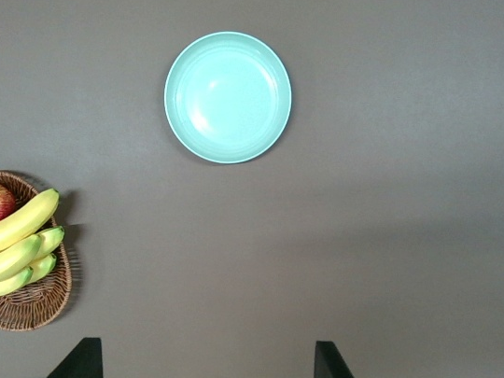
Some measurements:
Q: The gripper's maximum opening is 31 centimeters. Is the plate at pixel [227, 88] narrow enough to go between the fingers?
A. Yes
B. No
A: A.
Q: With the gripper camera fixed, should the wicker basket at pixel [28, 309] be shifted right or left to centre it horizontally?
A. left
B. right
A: B.
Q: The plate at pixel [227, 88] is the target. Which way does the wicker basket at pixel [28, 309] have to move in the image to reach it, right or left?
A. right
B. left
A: A.
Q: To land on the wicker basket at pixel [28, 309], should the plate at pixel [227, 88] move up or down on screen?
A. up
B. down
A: B.
